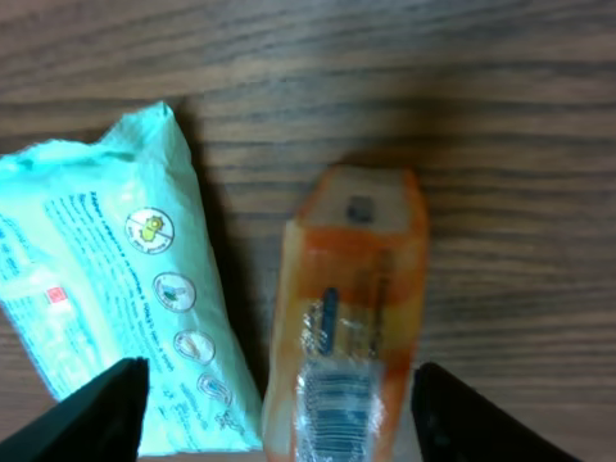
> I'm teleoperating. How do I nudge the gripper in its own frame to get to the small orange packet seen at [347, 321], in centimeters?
1.2 centimeters right, then 2.4 centimeters up, then 0.9 centimeters back.
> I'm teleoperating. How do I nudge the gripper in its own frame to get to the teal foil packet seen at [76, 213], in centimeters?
5.5 centimeters left, then 2.9 centimeters up, then 3.0 centimeters forward.
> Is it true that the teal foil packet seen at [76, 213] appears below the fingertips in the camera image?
No.
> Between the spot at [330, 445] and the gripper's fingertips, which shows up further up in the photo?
The gripper's fingertips.
